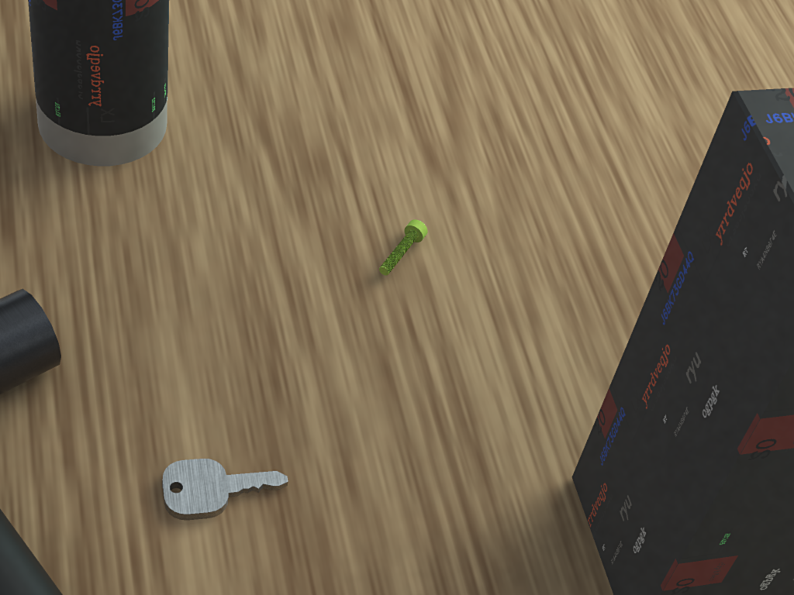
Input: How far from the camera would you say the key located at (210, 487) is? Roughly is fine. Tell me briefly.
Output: Estimated at 0.42 metres.
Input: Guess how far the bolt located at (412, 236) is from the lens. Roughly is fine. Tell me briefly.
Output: Its depth is about 0.50 metres.
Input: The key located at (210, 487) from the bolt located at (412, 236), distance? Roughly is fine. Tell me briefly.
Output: About 0.13 metres.
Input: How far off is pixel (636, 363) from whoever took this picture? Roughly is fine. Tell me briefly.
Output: Looks like 0.39 metres.
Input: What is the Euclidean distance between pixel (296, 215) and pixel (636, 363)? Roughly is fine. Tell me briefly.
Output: Approximately 0.16 metres.
